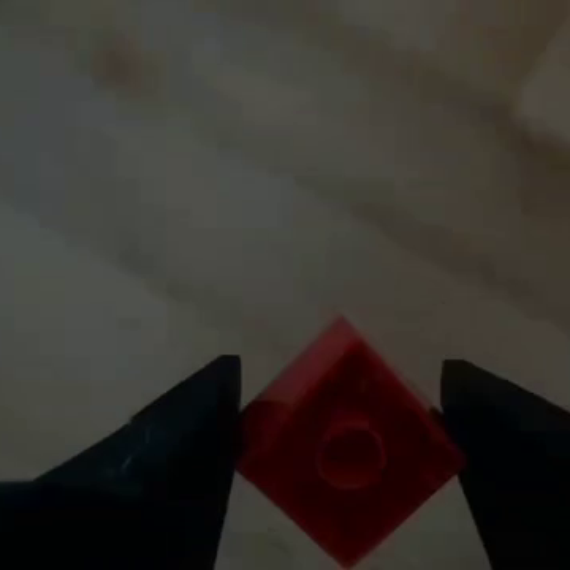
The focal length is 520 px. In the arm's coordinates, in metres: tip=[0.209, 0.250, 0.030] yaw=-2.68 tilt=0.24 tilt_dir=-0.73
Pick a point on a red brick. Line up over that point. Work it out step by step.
Red brick: at (344, 440)
Spot straight below the gripper: (347, 375)
Error right in the picture ≈ -0.001 m
Error up in the picture ≈ -0.004 m
Picture right, in the arm's axes = (cos(yaw), sin(yaw)) = (cos(-2.68), sin(-2.68)) = (-0.895, -0.445)
Picture up, in the arm's axes = (-sin(yaw), cos(yaw)) = (0.445, -0.895)
Move = error right · picture right + error up · picture up = -0.001 · (-0.895, -0.445) + (-0.004) · (0.445, -0.895) = (-0.001, 0.004) m
Target = tip + move = (0.209, 0.250) + (-0.001, 0.004) = (0.208, 0.254) m
Length of the move = √((-0.001)² + 0.004²) = 0.004 m
Already lined up (within 0.02 m)? 0.004 < 0.02, so yes
